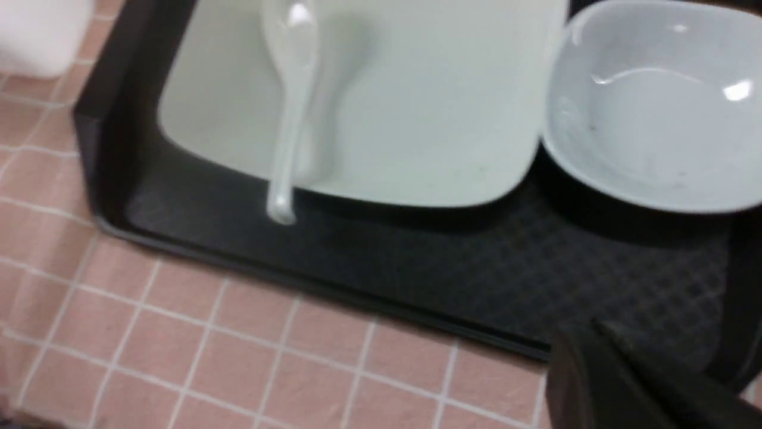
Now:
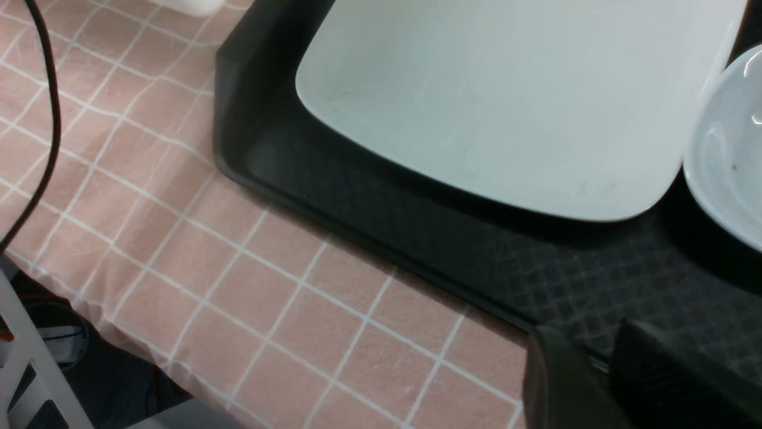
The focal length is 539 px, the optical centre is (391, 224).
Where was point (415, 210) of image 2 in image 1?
[308, 229]
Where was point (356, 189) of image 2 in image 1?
[245, 220]
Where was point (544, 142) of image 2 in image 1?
[417, 137]
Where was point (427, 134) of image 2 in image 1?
[304, 151]
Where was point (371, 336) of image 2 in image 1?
[288, 364]
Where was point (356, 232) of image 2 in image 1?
[254, 263]
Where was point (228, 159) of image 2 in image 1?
[107, 217]
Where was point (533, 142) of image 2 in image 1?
[407, 139]
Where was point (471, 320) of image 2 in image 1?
[382, 325]
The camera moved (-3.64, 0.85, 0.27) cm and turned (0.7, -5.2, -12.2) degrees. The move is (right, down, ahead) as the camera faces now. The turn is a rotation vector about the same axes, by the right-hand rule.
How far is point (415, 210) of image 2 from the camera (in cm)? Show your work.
Match in image 1: (308, 229)
Lens distortion: small
Without the rotation = (308, 229) rotated by (-0.7, 5.2, 12.2) degrees = (357, 223)
Disparity in x = 357 − 415 = -58 px
Pixels from centre = 357 − 391 = -34 px
Depth = (focal length × move right − pixels from centre × move ahead) / disparity = (539 × (-3.64) − (-34) × 0.27) / (-58) = (-1961.96 − (-9.18)) / (-58) = -1952.78 / (-58) = 33.7 cm
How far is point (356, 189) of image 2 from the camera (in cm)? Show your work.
Match in image 1: (245, 220)
Lens distortion: small
Without the rotation = (245, 220) rotated by (-0.7, 5.2, 12.2) degrees = (299, 202)
Disparity in x = 299 − 356 = -57 px
Pixels from centre = 299 − 391 = -92 px
Depth = (focal length × move right − pixels from centre × move ahead) / disparity = (539 × (-3.64) − (-92) × 0.27) / (-57) = (-1961.96 − (-24.84)) / (-57) = -1937.12 / (-57) = 34.0 cm
